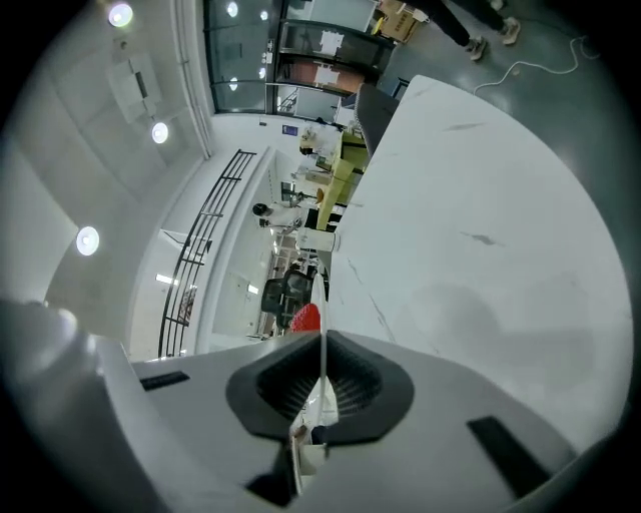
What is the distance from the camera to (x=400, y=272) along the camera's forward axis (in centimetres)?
22.0

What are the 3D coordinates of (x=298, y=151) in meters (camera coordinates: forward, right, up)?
(4.348, -0.820, 3.485)

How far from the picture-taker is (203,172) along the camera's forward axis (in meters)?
3.814

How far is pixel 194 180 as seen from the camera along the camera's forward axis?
3657 millimetres

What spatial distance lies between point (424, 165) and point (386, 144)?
21.1 centimetres

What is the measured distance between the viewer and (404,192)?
0.778 ft

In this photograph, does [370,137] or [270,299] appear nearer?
[370,137]

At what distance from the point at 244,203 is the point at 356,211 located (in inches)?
151.20

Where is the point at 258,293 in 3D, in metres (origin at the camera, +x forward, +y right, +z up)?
(5.367, -2.453, -1.342)

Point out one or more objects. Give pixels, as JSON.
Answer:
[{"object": "strawberry", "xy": [306, 319]}]

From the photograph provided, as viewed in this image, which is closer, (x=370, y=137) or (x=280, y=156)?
(x=370, y=137)

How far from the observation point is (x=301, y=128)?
363.1 cm

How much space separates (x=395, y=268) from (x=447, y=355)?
0.150 meters

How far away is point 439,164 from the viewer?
6.06 inches

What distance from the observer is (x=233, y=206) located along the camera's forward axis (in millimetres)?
3292

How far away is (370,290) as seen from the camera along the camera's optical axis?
0.310 m

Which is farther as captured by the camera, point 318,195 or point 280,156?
point 280,156

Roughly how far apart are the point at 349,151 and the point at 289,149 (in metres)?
3.823
